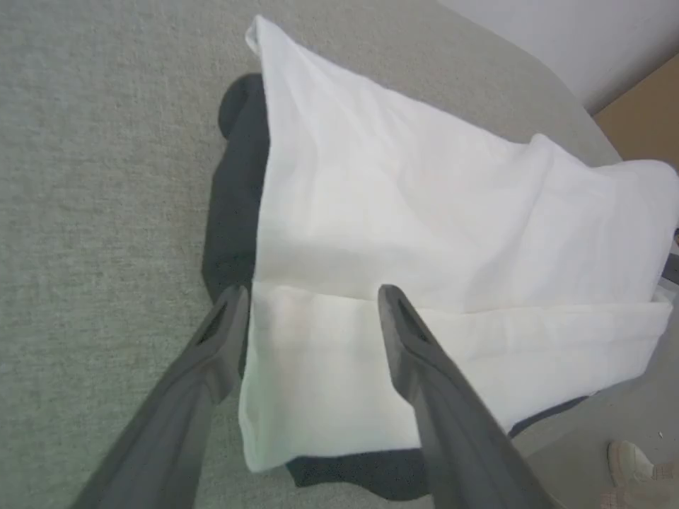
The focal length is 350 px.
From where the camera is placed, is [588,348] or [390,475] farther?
[588,348]

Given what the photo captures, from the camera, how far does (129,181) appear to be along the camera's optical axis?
0.120 meters

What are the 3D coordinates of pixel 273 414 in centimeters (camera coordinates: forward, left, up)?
(11.1, 2.1, -5.1)

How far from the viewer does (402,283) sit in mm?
133

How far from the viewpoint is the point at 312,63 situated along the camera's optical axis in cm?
13.5

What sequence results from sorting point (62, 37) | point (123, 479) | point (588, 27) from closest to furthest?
point (123, 479)
point (62, 37)
point (588, 27)

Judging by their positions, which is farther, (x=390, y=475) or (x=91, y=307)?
(x=390, y=475)

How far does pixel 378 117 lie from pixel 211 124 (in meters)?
0.071

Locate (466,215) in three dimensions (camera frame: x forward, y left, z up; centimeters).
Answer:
(15.8, -5.7, 1.8)

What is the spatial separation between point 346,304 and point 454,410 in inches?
2.29

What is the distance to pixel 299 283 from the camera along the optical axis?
0.388 ft

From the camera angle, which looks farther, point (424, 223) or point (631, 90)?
point (631, 90)

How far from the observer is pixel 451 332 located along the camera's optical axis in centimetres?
14.3

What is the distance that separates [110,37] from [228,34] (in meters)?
0.057

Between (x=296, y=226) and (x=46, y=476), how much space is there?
100 millimetres

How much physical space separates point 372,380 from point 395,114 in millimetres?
115

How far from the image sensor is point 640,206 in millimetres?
226

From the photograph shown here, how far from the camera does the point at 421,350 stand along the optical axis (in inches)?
3.22

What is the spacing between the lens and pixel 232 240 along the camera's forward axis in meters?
0.118

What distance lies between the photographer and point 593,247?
0.203m

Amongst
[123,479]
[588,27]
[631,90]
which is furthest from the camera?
[631,90]

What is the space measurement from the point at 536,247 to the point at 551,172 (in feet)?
0.174

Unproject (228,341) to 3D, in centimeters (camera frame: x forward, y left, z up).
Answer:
(8.3, 2.7, -2.1)
